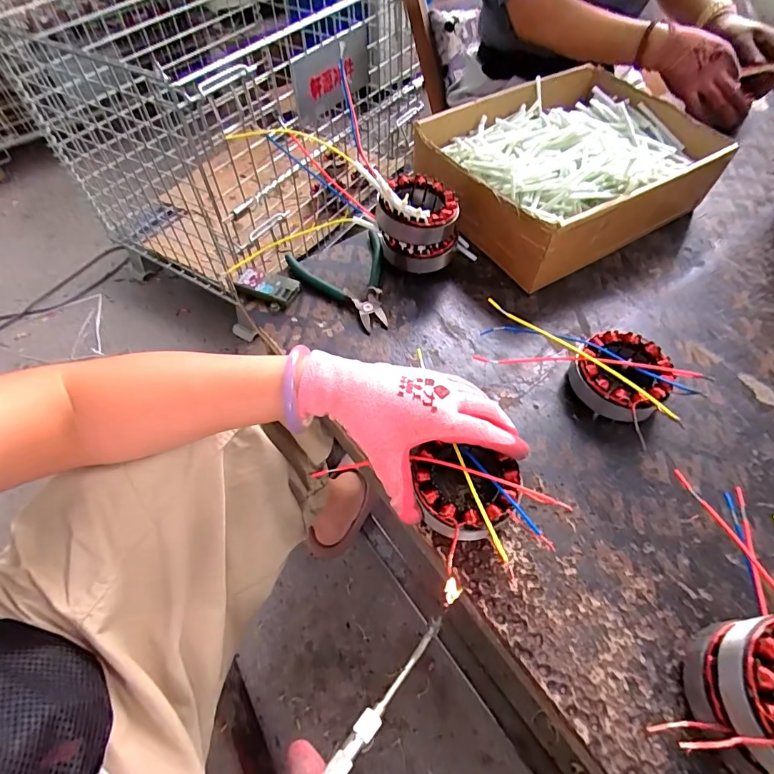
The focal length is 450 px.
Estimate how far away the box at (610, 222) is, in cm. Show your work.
Opposite edges: (459, 228), (688, 114)
Real size ≈ 33.0 cm
Size in pixels = √((688 − 459)² + (228 − 114)²) = 256 px
Depth = focal length × real size / size in pixels = 450 × 33.0 / 256 = 58.0 cm
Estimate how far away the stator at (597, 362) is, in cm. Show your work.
Opposite edges: (487, 301), (679, 417)
Real size ≈ 21.8 cm
Size in pixels = √((679 − 487)² + (417 − 301)²) = 224 px
Depth = focal length × real size / size in pixels = 450 × 21.8 / 224 = 43.8 cm
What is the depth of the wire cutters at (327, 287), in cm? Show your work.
Opposite edges: (370, 229), (370, 333)
Real size ≈ 11.7 cm
Size in pixels = 333 − 229 = 104 px
Depth = focal length × real size / size in pixels = 450 × 11.7 / 104 = 50.6 cm
